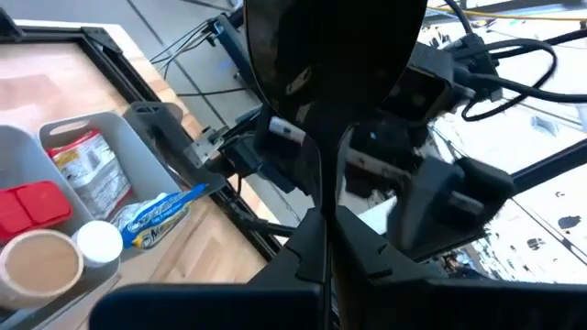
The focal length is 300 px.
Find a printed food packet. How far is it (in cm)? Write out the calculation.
Pixel: (84, 159)
Edges: (73, 142), (117, 203)
Span in the image = √((117 - 73)² + (203 - 142)²) = 75 px
Real span ≈ 9.6 cm
Depth = focal length · real span / span in the image = 300 · 9.6 / 75 = 38.4 cm
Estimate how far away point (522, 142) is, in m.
3.37
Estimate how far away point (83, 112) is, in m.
0.49
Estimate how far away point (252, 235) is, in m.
0.71
